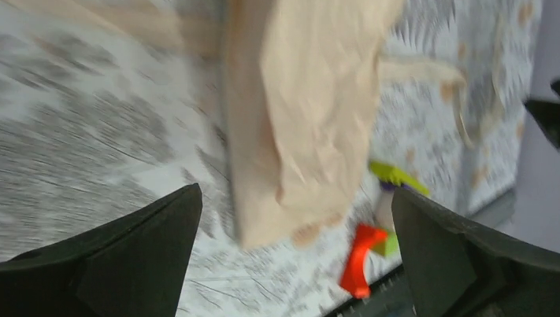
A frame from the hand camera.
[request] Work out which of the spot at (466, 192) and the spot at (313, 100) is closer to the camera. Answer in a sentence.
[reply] Weighing the spot at (466, 192) against the spot at (313, 100) for camera distance, the nearer is the spot at (313, 100).
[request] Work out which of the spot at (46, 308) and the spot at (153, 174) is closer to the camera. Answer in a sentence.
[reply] Weighing the spot at (46, 308) against the spot at (153, 174) for camera distance, the nearer is the spot at (46, 308).
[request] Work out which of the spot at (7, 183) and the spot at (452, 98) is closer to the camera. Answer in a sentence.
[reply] Weighing the spot at (7, 183) against the spot at (452, 98) for camera distance, the nearer is the spot at (7, 183).
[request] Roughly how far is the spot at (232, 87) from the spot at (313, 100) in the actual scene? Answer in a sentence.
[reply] From the spot at (232, 87) to the spot at (313, 100) it is 57 mm.
